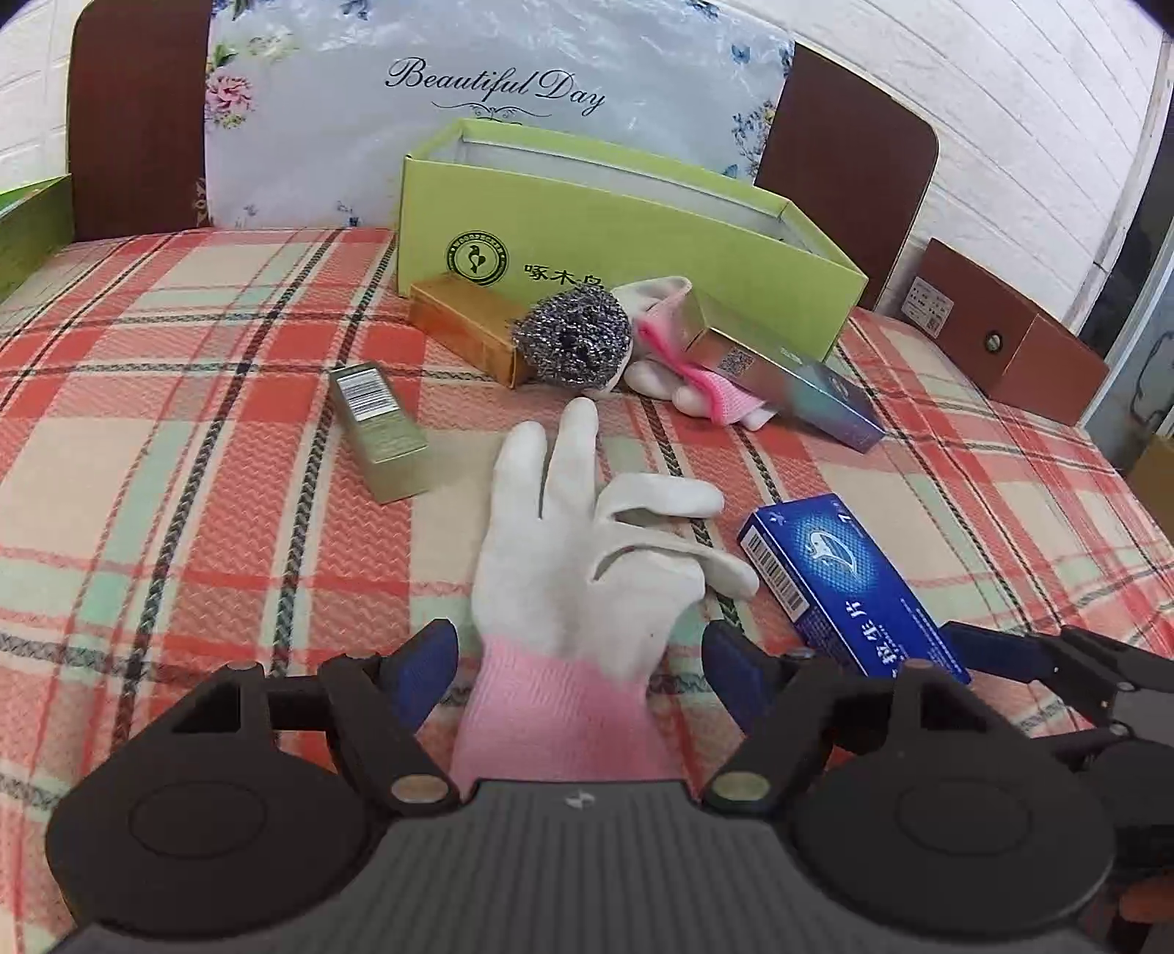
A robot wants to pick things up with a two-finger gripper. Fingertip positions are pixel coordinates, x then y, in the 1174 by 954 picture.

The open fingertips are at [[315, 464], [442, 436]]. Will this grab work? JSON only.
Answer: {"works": true}

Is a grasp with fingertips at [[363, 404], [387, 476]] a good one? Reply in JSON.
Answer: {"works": false, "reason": "too_narrow"}

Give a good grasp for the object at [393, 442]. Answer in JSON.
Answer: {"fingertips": [[321, 451], [425, 425]]}

